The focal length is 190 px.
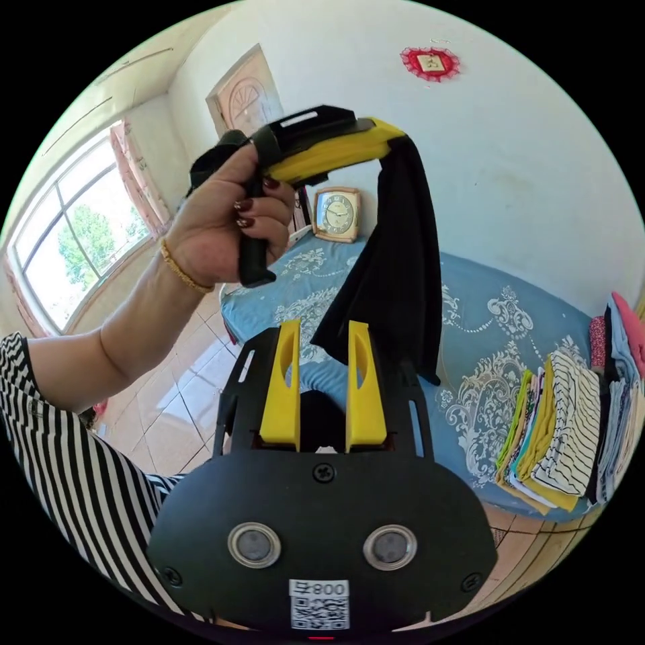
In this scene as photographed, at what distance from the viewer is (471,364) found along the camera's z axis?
553 millimetres

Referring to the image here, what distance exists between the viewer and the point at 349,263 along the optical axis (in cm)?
110.1

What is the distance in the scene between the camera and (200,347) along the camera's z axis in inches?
69.04

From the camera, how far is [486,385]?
48.7 cm

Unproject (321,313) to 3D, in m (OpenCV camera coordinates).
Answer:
(-0.018, -0.067, 0.874)

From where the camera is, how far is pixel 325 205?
1258 millimetres

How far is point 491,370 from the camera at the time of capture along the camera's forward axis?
1.682 ft

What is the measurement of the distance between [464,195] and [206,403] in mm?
2272

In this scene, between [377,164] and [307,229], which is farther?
[307,229]

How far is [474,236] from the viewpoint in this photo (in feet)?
2.632

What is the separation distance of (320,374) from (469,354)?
1.868 ft

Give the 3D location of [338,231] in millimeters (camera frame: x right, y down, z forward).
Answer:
(96, -720, 1303)

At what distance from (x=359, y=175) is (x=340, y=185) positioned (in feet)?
0.570

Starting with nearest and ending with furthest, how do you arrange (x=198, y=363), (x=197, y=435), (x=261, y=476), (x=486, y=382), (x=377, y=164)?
(x=261, y=476) < (x=486, y=382) < (x=377, y=164) < (x=197, y=435) < (x=198, y=363)

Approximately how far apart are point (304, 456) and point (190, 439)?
68.98 inches

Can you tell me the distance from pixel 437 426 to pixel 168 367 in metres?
2.452

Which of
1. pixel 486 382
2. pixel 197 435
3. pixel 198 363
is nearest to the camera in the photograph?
pixel 486 382

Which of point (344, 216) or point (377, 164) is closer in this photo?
point (377, 164)

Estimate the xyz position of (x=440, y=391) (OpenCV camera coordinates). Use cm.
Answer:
(37.6, 20.7, 52.7)

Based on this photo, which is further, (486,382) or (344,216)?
(344,216)

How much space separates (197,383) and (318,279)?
1.433 metres

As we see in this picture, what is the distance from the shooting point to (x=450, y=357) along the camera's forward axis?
1.948ft

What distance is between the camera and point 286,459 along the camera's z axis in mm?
47
